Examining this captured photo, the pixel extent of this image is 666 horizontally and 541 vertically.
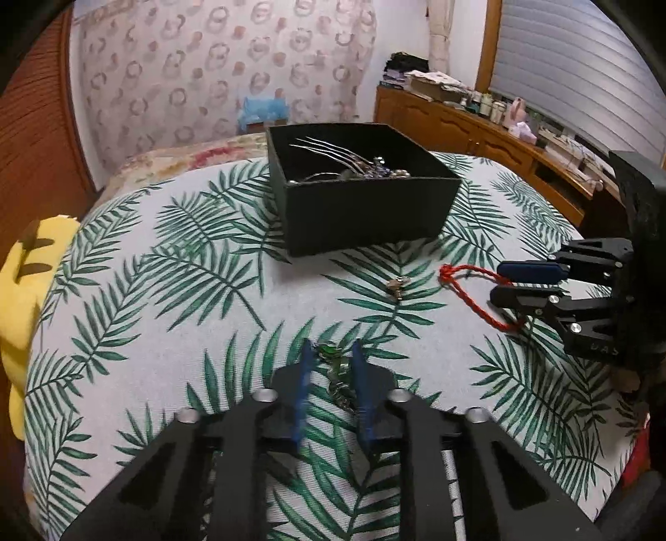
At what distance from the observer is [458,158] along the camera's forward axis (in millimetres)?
331

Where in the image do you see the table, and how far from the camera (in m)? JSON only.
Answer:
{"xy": [167, 291], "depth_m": 0.146}

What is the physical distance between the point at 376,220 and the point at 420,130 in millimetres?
1792

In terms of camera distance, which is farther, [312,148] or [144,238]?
[312,148]

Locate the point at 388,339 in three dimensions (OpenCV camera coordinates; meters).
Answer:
(0.031, 0.031, 0.138)

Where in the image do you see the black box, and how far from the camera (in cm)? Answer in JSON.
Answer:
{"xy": [366, 221], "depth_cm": 16.5}

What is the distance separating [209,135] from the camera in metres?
1.558

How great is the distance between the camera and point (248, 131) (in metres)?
1.515

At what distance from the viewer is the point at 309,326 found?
0.140 m

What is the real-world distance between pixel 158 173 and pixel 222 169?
911 millimetres

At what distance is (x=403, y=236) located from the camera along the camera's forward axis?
189mm

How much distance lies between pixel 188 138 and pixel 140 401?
81.67 inches

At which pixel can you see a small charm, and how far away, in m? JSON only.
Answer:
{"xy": [396, 287], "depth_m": 0.156}

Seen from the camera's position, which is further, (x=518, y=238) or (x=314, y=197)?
(x=518, y=238)

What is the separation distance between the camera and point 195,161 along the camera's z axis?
3.011 feet

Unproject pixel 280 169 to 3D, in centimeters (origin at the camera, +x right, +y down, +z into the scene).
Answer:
(-3.2, -6.9, 14.3)

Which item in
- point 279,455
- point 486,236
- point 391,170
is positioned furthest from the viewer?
point 391,170

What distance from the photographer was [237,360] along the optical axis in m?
0.123

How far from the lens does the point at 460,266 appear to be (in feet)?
0.575

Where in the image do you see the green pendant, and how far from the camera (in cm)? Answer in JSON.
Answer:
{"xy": [331, 352], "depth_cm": 13.0}

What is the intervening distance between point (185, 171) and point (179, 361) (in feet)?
3.402

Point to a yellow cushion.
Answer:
[25, 300]
